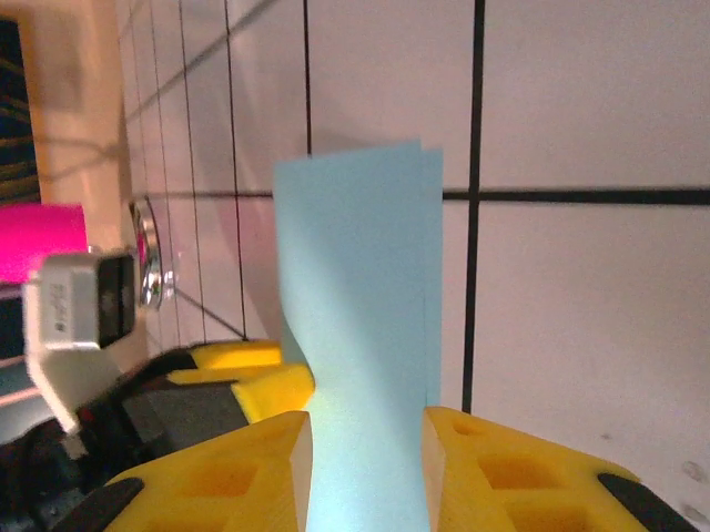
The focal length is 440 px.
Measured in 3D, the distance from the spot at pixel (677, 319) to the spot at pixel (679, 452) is 1.2 inches.
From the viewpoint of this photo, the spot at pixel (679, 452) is 3.8 inches away.
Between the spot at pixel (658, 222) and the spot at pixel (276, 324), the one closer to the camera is the spot at pixel (658, 222).
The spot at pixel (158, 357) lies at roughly 9.2 inches from the camera.
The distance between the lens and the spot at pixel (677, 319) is 3.7 inches.
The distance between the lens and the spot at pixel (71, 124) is 24.7 inches.
